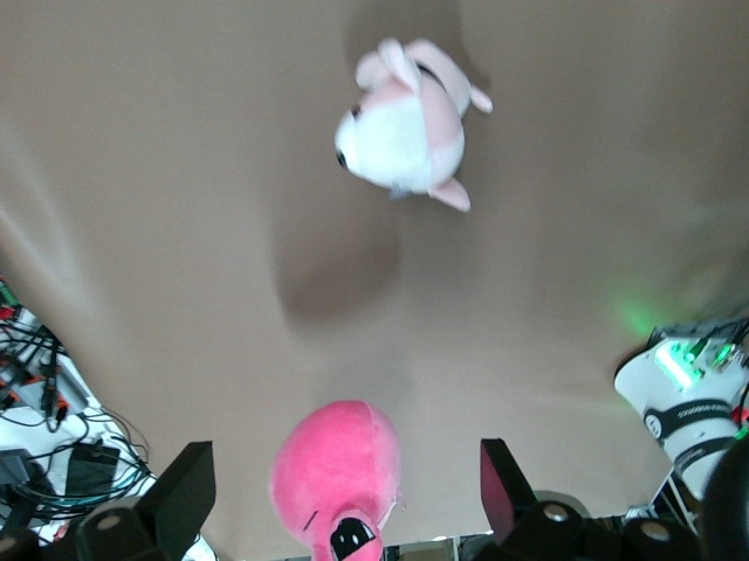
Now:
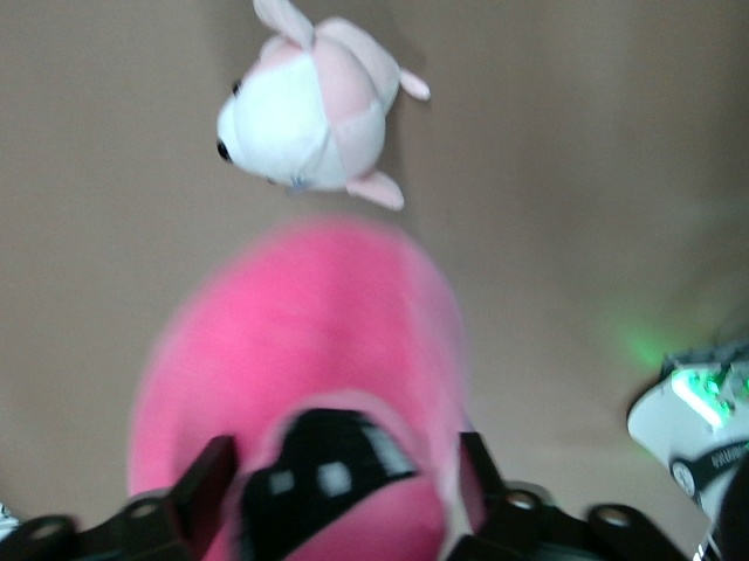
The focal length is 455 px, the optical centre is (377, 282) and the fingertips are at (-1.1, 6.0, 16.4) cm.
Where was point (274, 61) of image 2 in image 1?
[387, 96]
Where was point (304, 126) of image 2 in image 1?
[410, 152]
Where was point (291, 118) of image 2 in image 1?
[401, 145]
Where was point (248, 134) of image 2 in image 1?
[366, 153]
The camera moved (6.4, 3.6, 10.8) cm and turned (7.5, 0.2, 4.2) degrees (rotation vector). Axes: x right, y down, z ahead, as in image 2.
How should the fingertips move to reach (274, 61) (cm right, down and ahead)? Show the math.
In image 1: (387, 96)
Lens distortion: small
Without the rotation = (387, 96) rotated by (-7.5, -0.2, -4.2) degrees = (374, 162)
Shift in y = 162 − 61 = 101 px
Pixels from centre = 162 − 282 = -120 px
Depth = (focal length × move down − pixels from centre × move ahead) / shift = (455 × 3.6 − (-120) × 10.8) / 101 = (1638 − (-1296)) / 101 = 2934 / 101 = 29.0 cm
Right of the camera ≈ -6.7 cm
Down from the camera ≈ -14.3 cm
From the fingertips = (right, down, depth) − fingertips = (-6.7, -14.3, 29.0) − (-1.1, 6.0, 16.4) = (-5.6, -20.3, 12.6) cm
Between the fingers? no
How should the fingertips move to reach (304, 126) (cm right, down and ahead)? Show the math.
In image 1: (410, 152)
Lens distortion: small
Without the rotation = (410, 152) rotated by (-7.5, -0.2, -4.2) degrees = (400, 212)
Shift in x = 400 − 304 = 96 px
Pixels from centre = 400 − 377 = 23 px
Depth = (focal length × move right − pixels from centre × move ahead) / shift = (455 × 6.4 − 23 × 10.8) / 96 = (2912 − 248.4) / 96 = 2663.6 / 96 = 27.7 cm
Right of the camera = (x − centre x) × depth / focal length = (304 − 377) × 27.7 / 455 = -4.4 cm
Down from the camera = (y − centre y) × depth / focal length = (126 − 282) × 27.7 / 455 = -9.5 cm
From the fingertips = (right, down, depth) − fingertips = (-4.4, -9.5, 27.7) − (-1.1, 6.0, 16.4) = (-3.3, -15.5, 11.3) cm
Between the fingers? no
